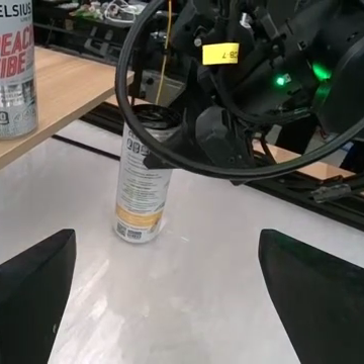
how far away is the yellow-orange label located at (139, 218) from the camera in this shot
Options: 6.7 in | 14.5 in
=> 14.5 in
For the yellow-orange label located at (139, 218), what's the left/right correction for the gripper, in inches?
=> 0.3 in left
